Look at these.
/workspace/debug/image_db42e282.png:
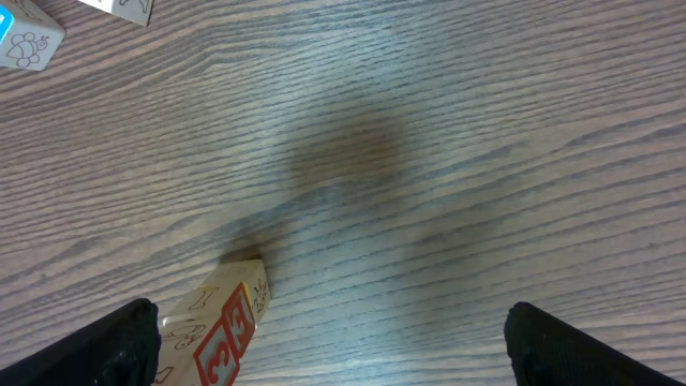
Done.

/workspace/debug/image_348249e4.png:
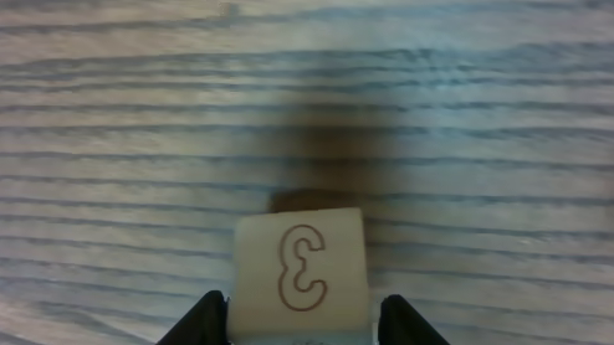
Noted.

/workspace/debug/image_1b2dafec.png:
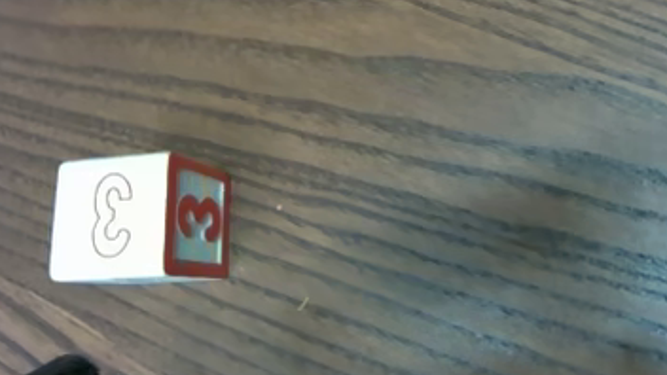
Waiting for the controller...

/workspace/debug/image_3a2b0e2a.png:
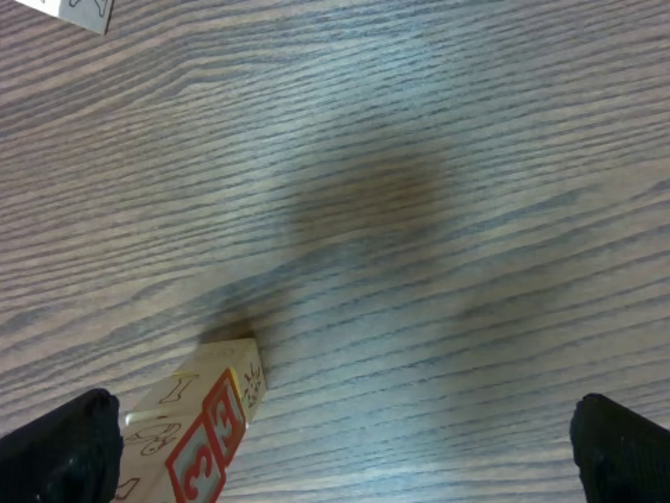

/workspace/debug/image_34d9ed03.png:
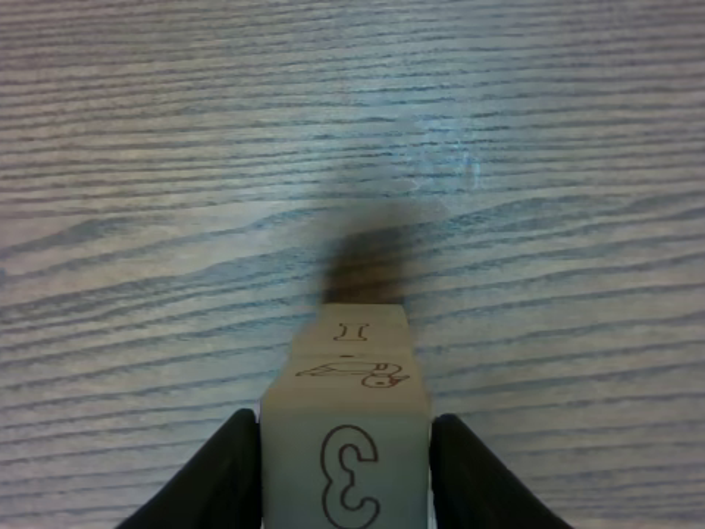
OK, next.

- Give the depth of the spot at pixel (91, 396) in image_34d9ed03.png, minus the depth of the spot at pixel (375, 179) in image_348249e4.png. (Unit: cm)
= 6.7
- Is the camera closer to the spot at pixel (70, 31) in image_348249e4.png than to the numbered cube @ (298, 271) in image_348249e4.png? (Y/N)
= N
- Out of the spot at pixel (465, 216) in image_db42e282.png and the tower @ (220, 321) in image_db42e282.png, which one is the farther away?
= spot at pixel (465, 216) in image_db42e282.png
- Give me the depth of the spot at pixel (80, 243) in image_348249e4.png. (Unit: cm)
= 13.0
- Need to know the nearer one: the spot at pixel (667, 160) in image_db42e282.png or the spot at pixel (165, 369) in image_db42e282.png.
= spot at pixel (165, 369) in image_db42e282.png
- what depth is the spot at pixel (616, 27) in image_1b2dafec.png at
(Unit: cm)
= 14.9
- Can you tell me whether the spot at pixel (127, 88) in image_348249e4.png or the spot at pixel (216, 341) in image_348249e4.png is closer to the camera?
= spot at pixel (216, 341) in image_348249e4.png
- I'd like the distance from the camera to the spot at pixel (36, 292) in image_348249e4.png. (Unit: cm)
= 13.3
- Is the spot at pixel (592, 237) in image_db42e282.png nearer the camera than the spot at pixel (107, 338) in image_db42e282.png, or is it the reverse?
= spot at pixel (107, 338) in image_db42e282.png
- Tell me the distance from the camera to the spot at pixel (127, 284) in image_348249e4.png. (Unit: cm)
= 12.9
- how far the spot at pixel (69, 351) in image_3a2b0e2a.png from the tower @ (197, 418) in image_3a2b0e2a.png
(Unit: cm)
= 11.8
